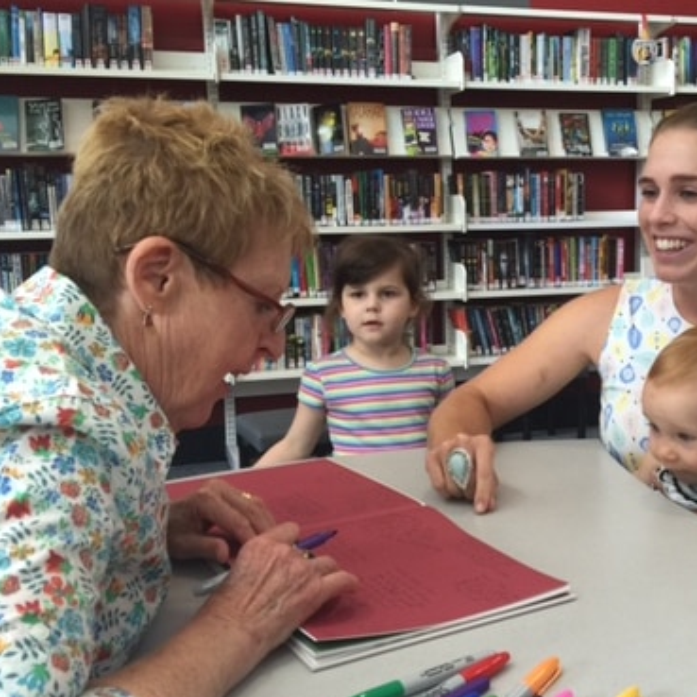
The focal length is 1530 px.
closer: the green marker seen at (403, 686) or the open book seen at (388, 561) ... the green marker
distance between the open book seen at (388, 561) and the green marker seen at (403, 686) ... 24.3 cm
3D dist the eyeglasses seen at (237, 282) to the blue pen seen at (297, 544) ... 27.3 cm
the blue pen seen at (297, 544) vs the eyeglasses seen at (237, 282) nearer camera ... the eyeglasses
